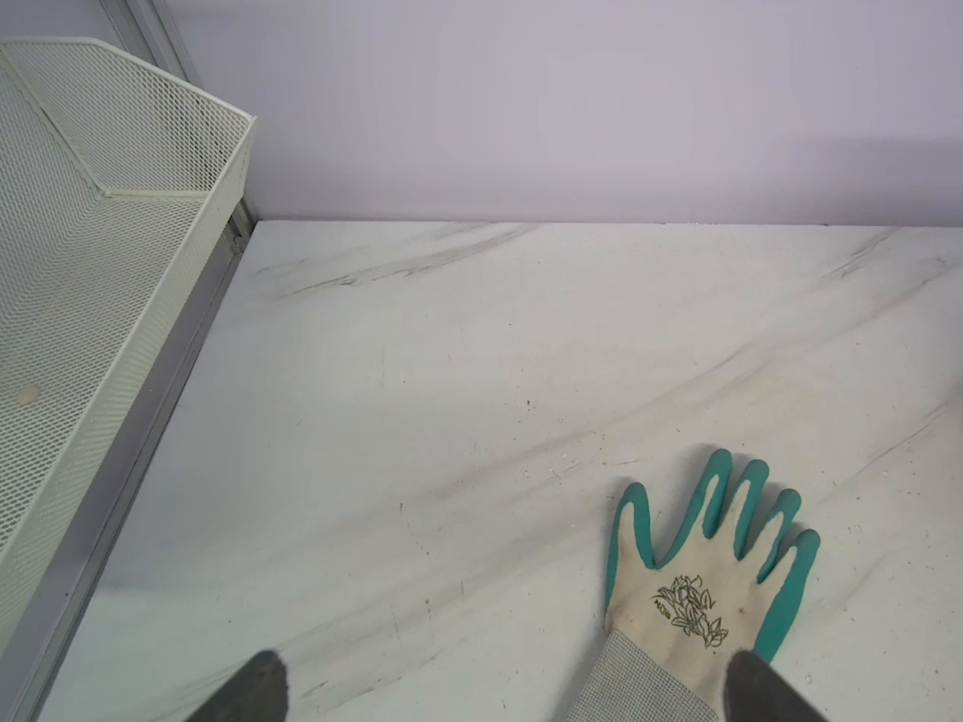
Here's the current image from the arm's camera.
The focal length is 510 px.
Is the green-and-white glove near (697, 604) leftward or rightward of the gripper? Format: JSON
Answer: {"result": "right"}
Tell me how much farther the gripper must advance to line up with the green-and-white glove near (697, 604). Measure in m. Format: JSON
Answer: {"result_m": 0.174}
